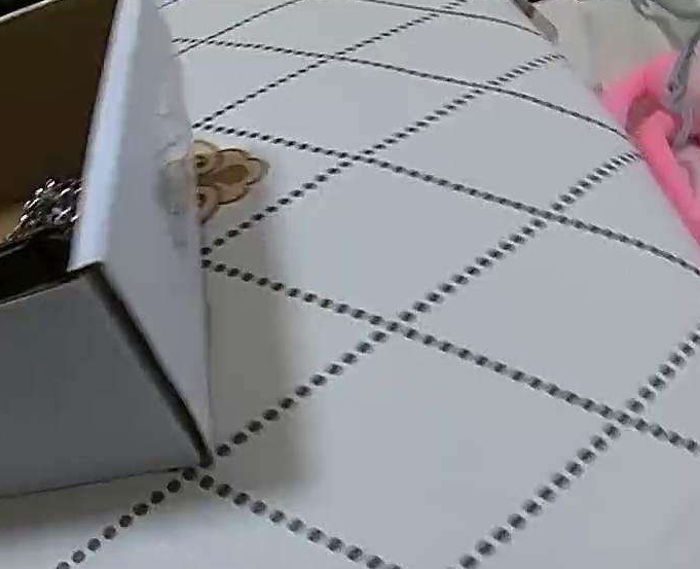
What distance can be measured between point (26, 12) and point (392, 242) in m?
0.129

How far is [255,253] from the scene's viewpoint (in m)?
0.184

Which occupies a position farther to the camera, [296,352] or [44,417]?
[296,352]

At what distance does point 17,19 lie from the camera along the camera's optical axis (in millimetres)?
160

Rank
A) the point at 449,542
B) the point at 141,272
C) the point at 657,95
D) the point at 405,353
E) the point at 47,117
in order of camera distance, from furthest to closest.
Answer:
the point at 657,95 > the point at 47,117 > the point at 405,353 > the point at 449,542 > the point at 141,272

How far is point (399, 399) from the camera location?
0.151 m

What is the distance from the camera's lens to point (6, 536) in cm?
13.3

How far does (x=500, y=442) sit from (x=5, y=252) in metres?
0.144

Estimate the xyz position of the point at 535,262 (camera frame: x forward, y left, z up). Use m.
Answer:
(0.176, -0.052, 0.008)

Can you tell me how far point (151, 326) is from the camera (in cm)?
10.8

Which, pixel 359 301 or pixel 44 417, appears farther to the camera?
pixel 359 301

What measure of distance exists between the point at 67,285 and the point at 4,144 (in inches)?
5.34

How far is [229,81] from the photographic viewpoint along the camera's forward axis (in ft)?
0.803

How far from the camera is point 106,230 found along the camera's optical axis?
9.2 cm

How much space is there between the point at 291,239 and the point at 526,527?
0.340ft

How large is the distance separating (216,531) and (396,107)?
158 millimetres

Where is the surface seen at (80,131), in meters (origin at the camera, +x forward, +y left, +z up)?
(0.195, 0.087, 0.055)

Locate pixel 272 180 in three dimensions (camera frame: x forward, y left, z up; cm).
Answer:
(20.3, 2.4, 3.4)

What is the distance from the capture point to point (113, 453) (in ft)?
0.430

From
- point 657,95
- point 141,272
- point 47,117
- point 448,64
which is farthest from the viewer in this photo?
point 657,95

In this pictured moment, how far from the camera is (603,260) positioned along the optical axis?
0.576ft

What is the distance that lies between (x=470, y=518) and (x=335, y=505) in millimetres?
31

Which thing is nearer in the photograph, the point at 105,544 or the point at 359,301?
the point at 105,544
